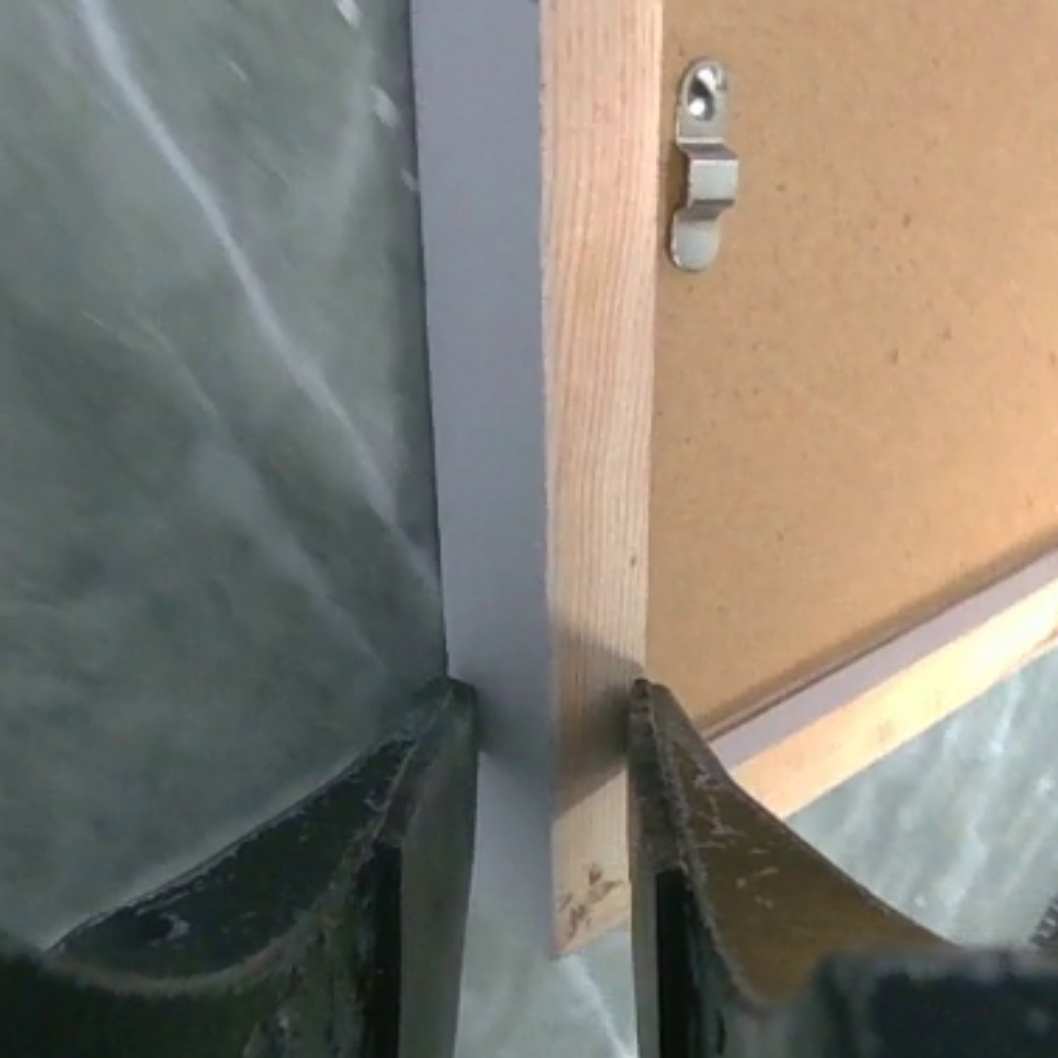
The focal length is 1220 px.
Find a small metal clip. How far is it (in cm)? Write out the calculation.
Pixel: (700, 116)
Opposite edges: (700, 271), (710, 61)
Size in pixels = sqrt((710 - 700)**2 + (271 - 61)**2) = 210 px
Actual size ~ 2.4 cm
Depth = focal length * actual size / size in pixels = 1220 * 2.4 / 210 = 13.9 cm
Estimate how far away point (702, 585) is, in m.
0.169
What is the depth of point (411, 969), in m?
0.100
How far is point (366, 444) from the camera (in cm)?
13.4
